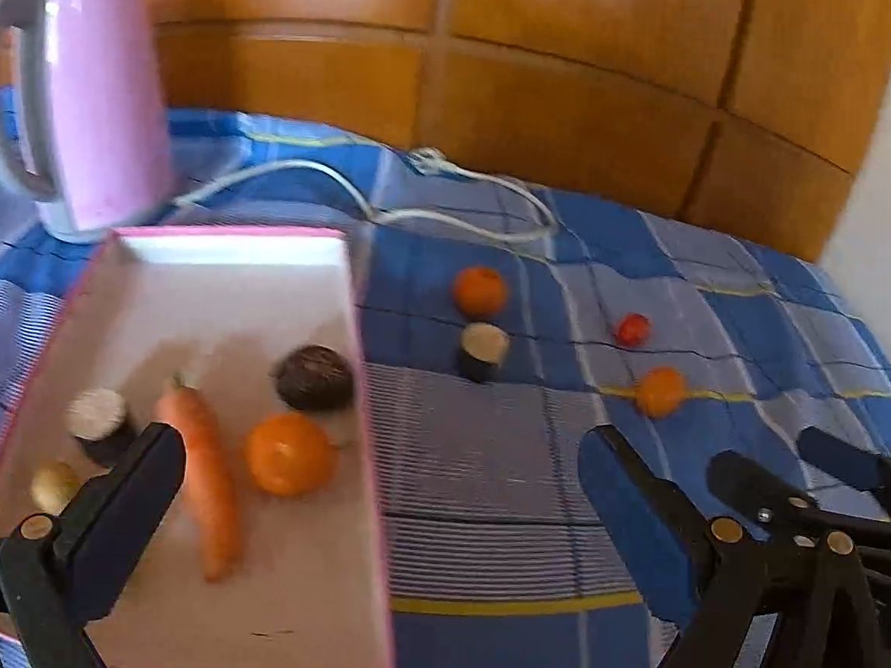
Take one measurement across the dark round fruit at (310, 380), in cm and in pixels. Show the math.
True size: about 4.5 cm
Endpoints: (272, 380), (355, 380)
Apparent size = 355 - 272 = 83 px
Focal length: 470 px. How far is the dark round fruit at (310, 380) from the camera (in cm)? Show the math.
Depth = focal length * true size / apparent size = 470 * 4.5 / 83 = 25.5 cm
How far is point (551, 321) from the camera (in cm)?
35.2
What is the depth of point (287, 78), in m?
0.495
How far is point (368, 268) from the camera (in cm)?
37.1
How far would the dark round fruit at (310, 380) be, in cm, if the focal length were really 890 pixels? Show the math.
Depth = focal length * true size / apparent size = 890 * 4.5 / 83 = 48.3 cm
